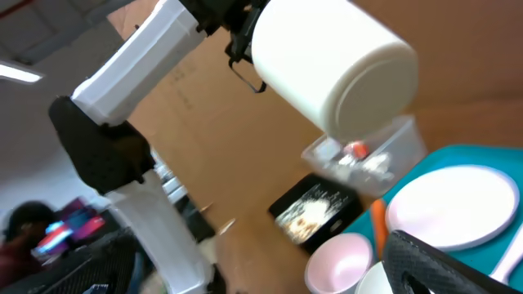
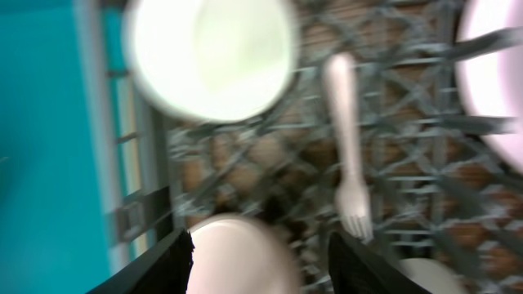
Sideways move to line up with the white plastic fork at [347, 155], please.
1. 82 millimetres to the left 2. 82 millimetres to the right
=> 2
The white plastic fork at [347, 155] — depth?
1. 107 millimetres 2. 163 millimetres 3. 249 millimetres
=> 3
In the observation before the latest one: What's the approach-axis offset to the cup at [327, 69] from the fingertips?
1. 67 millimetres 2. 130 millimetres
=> 1
